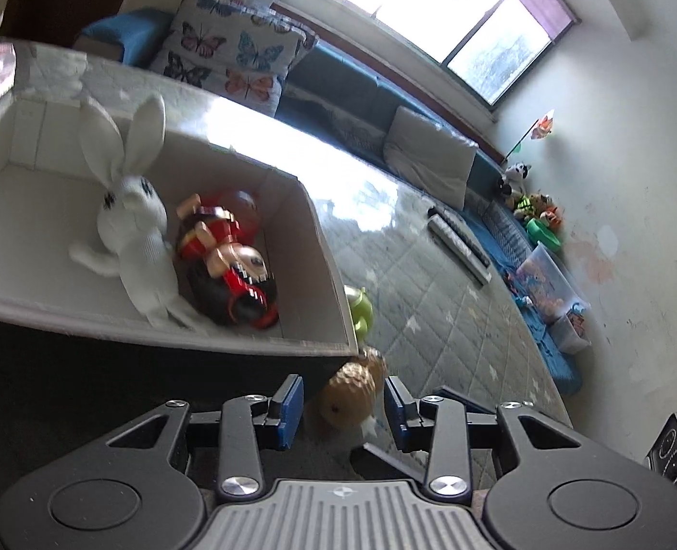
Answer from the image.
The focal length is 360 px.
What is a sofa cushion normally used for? Providing comfort and support while seated.
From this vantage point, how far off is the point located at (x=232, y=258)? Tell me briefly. Estimated at 0.208 metres.
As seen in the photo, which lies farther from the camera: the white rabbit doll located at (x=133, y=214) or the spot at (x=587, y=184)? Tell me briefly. Looks like the spot at (x=587, y=184).
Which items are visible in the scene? Toys, an open box, cushions, a sofa, plastic containers and a window.
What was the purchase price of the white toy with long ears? The price of the toy cannot be determined from the photo.
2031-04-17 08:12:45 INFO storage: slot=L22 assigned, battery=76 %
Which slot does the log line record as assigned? L22
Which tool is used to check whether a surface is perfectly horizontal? A spirit level.
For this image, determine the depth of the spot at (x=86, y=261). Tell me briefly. Close to 0.195 metres.
